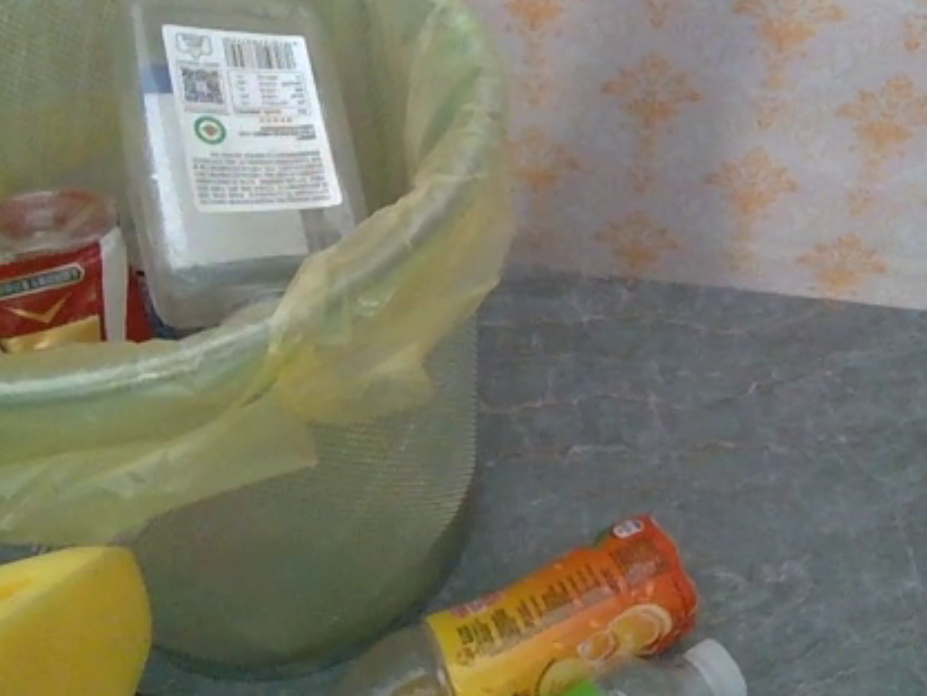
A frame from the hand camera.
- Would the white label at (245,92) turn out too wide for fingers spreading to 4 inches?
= no
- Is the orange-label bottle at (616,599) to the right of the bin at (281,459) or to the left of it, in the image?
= right
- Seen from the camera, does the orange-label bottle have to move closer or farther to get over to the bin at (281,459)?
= closer
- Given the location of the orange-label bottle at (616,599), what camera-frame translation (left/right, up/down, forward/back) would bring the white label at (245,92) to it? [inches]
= right by 6.3, down by 9.1, forward by 1.8
